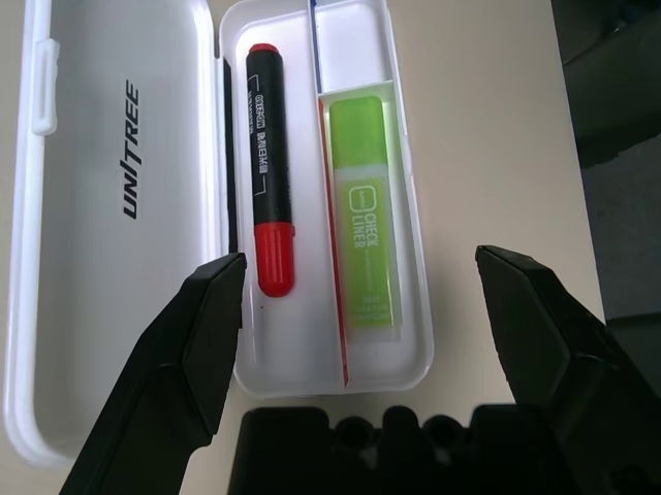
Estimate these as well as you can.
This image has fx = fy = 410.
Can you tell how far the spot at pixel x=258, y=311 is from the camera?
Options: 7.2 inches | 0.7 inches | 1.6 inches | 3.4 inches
7.2 inches

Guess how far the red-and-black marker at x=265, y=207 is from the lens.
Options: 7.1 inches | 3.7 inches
7.1 inches

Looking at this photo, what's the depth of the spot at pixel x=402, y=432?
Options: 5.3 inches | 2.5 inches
2.5 inches

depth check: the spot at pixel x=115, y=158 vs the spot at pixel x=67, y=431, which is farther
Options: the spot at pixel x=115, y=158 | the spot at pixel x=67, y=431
the spot at pixel x=115, y=158

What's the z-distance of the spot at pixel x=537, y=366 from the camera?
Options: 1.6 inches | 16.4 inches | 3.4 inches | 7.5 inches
3.4 inches

